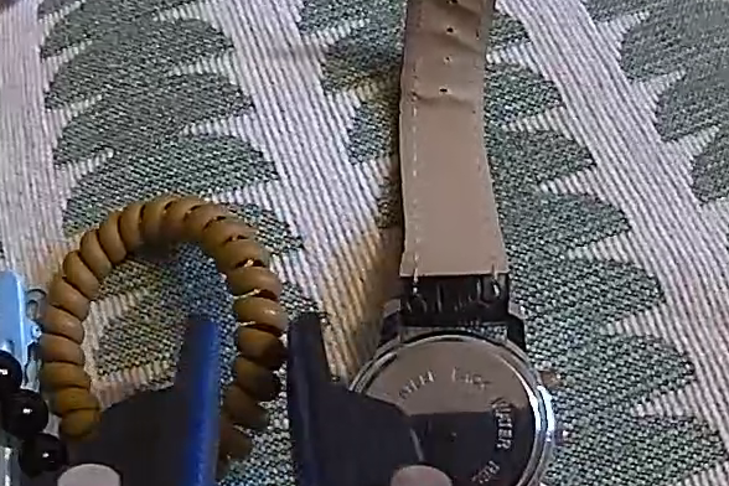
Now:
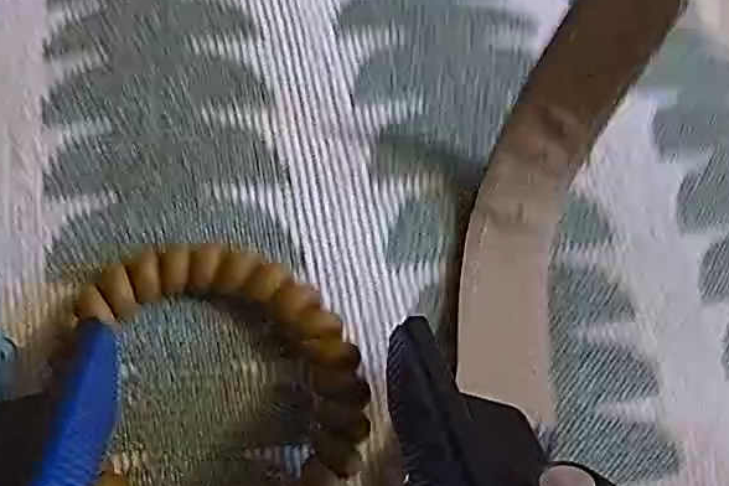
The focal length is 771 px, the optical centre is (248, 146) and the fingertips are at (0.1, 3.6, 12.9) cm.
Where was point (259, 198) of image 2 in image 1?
[230, 127]
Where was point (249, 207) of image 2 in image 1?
[223, 136]
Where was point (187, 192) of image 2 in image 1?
[170, 136]
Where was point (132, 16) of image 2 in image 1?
[107, 6]
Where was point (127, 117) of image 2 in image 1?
[113, 87]
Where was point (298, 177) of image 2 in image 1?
[261, 103]
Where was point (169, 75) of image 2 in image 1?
[143, 45]
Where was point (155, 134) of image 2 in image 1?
[138, 95]
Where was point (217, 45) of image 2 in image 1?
[179, 11]
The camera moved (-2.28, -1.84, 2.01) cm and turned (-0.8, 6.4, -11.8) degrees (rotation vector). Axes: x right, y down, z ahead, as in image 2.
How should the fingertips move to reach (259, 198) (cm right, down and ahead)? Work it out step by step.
Match in image 1: (230, 127)
Lens distortion: small
Corrected for the turn = (230, 127) rotated by (0.8, -6.4, 11.8) degrees = (149, 104)
Disparity in x = 149 − 259 = -110 px
Pixels from centre = 149 − 248 = -99 px
Depth = (focal length × move right − pixels from centre × move ahead) ÷ disparity = (771 × (-2.28) − (-99) × 2.01) ÷ (-110) = (-1757.88 − (-198.99)) ÷ (-110) = -1558.89 ÷ (-110) = 14.2 cm
Right of the camera = (x − centre x) × depth ÷ focal length = (259 − 248) × 14.2 ÷ 771 = 0.2 cm
Down from the camera = (y − centre y) × depth ÷ focal length = (198 − 146) × 14.2 ÷ 771 = 1.0 cm
From the fingertips = (right, down, depth) − fingertips = (0.2, 1.0, 14.2) − (0.1, 3.6, 12.9) = (0.1, -2.6, 1.3) cm
Would the fingertips close on that exact spot? no
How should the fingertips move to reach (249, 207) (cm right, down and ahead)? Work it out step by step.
Match in image 1: (223, 136)
Lens distortion: small
Corrected for the turn = (223, 136) rotated by (0.8, -6.4, 11.8) degrees = (140, 111)
Disparity in x = 140 − 249 = -109 px
Pixels from centre = 140 − 248 = -108 px
Depth = (focal length × move right − pixels from centre × move ahead) ÷ disparity = (771 × (-2.28) − (-108) × 2.01) ÷ (-109) = (-1757.88 − (-217.08)) ÷ (-109) = -1540.8 ÷ (-109) = 14.1 cm
Right of the camera = (x − centre x) × depth ÷ focal length = (249 − 248) × 14.1 ÷ 771 = 0.0 cm
Down from the camera = (y − centre y) × depth ÷ focal length = (207 − 146) × 14.1 ÷ 771 = 1.1 cm
From the fingertips = (right, down, depth) − fingertips = (0.0, 1.1, 14.1) − (0.1, 3.6, 12.9) = (-0.1, -2.5, 1.2) cm
Would the fingertips close on that exact spot? no
